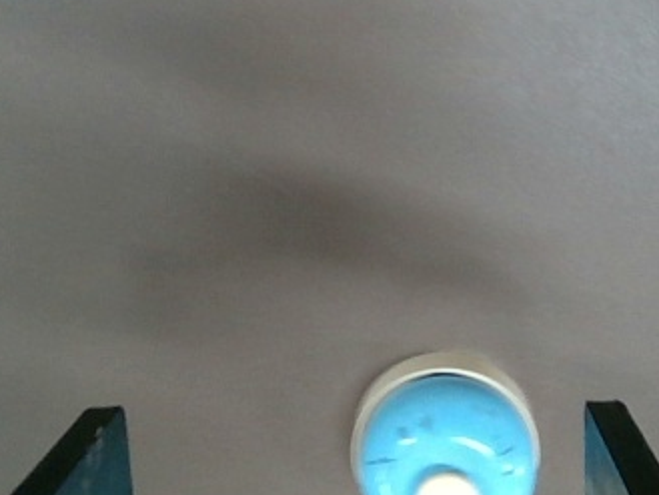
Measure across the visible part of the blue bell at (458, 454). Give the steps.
Actual size ≈ 6.0 cm
Opposite edges: (353, 454), (537, 454)
Apparent size = 537 − 353 = 184 px
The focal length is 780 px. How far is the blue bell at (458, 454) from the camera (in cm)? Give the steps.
Distance = focal length × actual size ÷ apparent size = 780 × 6.0 ÷ 184 = 25.4 cm
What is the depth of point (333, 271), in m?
0.268
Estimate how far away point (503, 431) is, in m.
0.246
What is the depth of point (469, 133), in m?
0.261
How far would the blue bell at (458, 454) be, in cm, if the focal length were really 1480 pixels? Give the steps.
Distance = focal length × actual size ÷ apparent size = 1480 × 6.0 ÷ 184 = 48.3 cm
